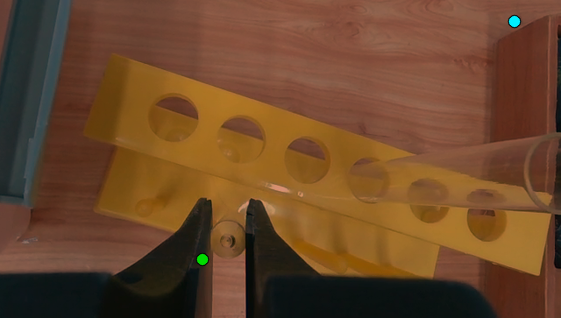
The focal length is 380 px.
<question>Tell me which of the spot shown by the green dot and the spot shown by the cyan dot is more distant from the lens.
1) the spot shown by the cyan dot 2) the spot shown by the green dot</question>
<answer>1</answer>
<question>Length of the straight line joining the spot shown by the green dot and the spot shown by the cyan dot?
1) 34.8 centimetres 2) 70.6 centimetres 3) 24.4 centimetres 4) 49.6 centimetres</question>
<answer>1</answer>
